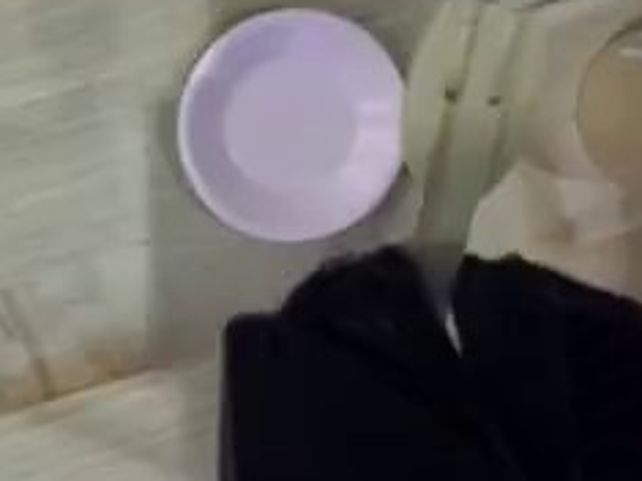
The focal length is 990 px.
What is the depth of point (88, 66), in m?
0.337
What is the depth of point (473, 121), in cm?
19.4
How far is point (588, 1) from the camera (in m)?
0.349
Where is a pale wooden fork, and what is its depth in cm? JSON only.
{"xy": [463, 116], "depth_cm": 19.4}
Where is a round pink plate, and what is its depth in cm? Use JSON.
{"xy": [290, 121], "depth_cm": 34.3}
